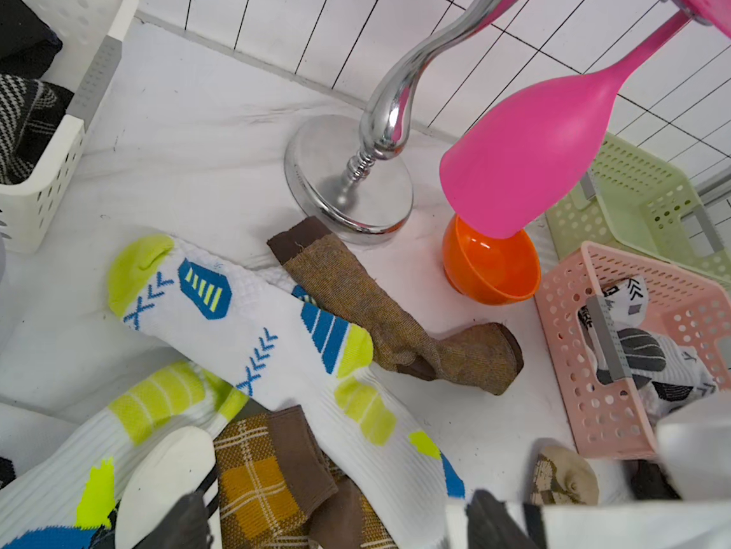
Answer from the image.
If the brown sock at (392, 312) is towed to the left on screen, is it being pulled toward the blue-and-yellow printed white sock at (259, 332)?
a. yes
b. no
a

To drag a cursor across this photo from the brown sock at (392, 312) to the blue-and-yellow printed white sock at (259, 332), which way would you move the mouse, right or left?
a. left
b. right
a

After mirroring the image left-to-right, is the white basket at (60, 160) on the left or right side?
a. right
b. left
a

